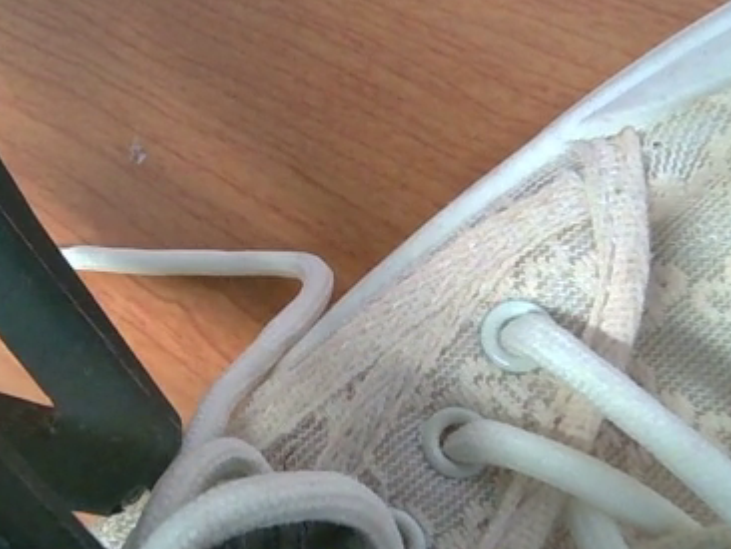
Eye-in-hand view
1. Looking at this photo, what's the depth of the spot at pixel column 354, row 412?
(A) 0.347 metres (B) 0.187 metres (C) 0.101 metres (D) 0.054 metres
(C)
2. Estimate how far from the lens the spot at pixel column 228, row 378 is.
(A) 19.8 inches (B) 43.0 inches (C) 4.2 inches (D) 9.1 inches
(C)
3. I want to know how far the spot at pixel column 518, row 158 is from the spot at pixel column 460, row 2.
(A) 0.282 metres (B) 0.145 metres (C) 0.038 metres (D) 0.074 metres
(D)
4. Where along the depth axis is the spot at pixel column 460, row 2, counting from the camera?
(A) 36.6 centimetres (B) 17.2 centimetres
(B)
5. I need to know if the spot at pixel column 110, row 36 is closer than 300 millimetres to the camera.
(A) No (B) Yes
(B)
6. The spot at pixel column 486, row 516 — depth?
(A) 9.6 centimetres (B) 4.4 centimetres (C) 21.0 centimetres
(A)
